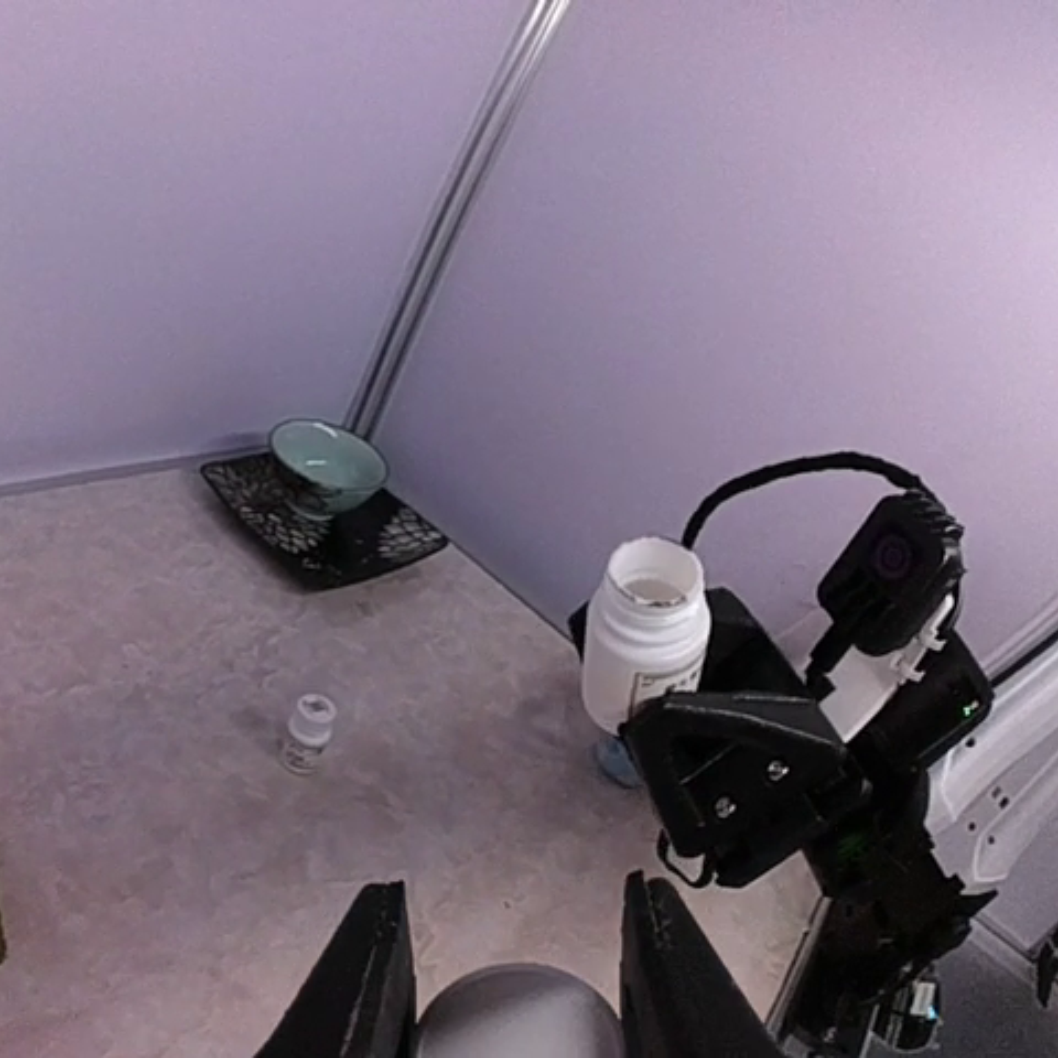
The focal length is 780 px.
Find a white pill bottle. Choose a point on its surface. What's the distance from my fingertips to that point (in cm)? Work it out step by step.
Where the fingertips would meet: pixel (514, 915), depth ≈ 9.4 cm
White pill bottle: pixel (646, 618), depth ≈ 19.4 cm
Ahead = object depth - fingertip depth = 19.4 - 9.4 = 10.0 cm
Right of the fingertips ≈ 3.5 cm
Down from the fingertips ≈ -2.9 cm
Straight-line distance = √(ahead² + right² + down²) = √(10.0² + 3.5² + (-2.9)²) = 11.0 cm
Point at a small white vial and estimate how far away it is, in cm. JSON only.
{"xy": [314, 715], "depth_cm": 47.8}
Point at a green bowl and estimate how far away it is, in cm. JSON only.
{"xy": [333, 468], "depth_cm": 72.9}
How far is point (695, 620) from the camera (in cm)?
19.8
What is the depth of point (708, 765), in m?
0.221
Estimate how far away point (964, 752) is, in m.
0.330
